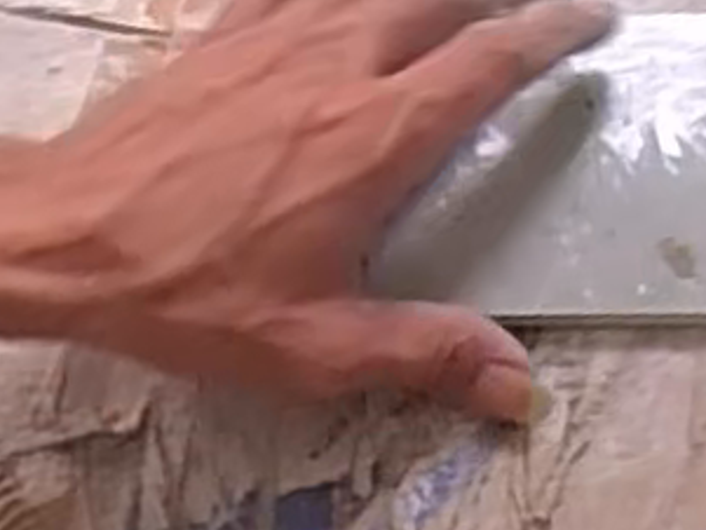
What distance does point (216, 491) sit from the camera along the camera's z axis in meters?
0.443

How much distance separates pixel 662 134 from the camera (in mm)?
466

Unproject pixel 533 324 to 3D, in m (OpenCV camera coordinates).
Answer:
(0.051, 0.017, 0.447)

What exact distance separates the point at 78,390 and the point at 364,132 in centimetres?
12.3

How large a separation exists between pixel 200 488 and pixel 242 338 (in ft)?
0.207

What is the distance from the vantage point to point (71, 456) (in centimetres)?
44.9

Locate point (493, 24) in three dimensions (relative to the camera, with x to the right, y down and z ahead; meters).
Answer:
(0.038, -0.065, 0.429)

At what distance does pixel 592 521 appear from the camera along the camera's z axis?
1.396 ft

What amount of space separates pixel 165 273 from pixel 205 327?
0.056ft

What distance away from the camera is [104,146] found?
406mm

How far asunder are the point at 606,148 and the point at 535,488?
4.09 inches

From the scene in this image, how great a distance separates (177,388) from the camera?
0.456 meters

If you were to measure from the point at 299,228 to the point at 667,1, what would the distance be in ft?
0.541

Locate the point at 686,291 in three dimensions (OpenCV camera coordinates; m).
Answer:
(0.094, 0.008, 0.448)

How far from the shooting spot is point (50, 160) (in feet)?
1.321

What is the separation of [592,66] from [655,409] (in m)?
0.111

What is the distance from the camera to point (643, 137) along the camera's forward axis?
467 millimetres
